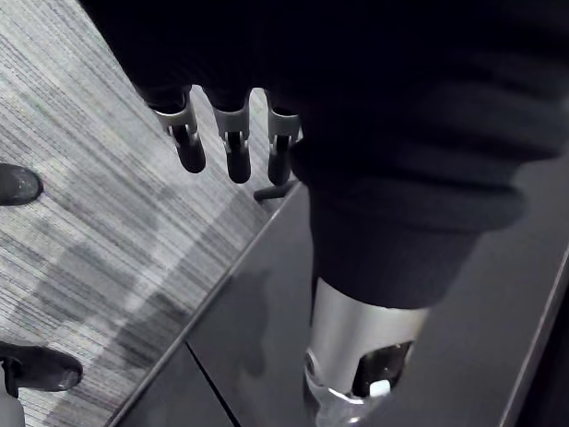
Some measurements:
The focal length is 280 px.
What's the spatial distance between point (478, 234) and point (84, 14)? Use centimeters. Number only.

69.5

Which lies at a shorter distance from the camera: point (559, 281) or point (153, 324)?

point (559, 281)

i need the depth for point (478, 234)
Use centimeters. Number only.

6.0

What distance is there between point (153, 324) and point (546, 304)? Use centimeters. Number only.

64.5

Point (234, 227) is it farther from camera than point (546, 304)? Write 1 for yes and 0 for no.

1

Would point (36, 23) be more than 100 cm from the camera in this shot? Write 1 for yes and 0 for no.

0

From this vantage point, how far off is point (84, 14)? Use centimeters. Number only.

50.7

